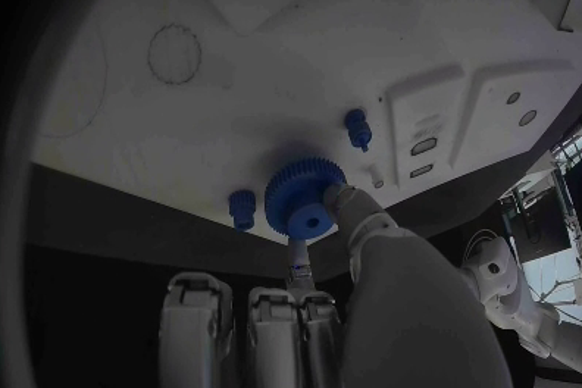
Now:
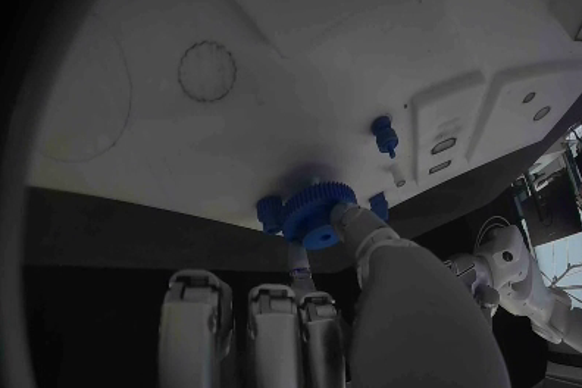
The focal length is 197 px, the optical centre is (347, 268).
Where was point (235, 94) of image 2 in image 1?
[202, 78]
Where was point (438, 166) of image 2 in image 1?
[420, 170]
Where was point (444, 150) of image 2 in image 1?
[425, 152]
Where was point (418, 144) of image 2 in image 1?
[396, 143]
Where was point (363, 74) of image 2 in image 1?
[332, 61]
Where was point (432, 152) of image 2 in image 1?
[412, 152]
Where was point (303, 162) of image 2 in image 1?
[274, 155]
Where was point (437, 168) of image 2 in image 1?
[418, 171]
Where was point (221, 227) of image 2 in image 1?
[194, 220]
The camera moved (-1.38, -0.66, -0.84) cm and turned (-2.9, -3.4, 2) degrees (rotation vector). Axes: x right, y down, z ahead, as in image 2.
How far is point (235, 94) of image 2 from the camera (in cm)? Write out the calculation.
Match in image 1: (202, 78)
Lens distortion: too large to triangulate
Depth ≈ 6.4 cm
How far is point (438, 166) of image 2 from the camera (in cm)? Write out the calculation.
Match in image 1: (420, 170)
Lens distortion: too large to triangulate
Depth ≈ 18.5 cm
